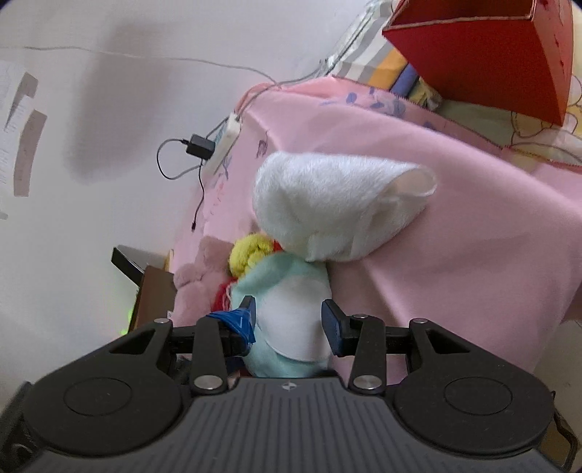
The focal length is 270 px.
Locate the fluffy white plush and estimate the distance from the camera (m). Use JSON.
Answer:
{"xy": [327, 204], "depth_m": 0.156}

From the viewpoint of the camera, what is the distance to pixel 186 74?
2.002 feet

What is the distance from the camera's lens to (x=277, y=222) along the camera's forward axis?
190 mm

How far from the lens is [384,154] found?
0.19 meters

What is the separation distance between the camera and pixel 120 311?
36.37 inches

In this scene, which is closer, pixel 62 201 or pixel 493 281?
pixel 493 281

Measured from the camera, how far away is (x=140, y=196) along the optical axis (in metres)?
0.74

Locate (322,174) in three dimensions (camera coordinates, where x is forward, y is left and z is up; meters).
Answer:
(0.159, -0.019, 0.038)

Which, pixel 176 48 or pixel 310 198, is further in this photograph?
pixel 176 48

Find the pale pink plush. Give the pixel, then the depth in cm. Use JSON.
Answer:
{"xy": [196, 280], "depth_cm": 24.6}

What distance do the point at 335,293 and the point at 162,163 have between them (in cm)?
71.8

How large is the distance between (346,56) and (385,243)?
532mm

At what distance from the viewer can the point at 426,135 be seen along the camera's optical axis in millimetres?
166

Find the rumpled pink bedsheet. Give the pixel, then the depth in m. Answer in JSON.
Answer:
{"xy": [454, 237], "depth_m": 0.129}

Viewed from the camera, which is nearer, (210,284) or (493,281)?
(493,281)

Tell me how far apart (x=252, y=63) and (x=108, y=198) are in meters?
0.59

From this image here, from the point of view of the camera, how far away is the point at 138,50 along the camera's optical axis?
0.52 m

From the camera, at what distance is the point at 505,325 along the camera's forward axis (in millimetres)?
90

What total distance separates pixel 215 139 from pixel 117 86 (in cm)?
34.6

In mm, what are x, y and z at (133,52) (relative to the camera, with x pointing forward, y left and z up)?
(517, 430, 508)

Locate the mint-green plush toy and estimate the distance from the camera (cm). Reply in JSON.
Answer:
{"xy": [287, 328], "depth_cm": 13.8}
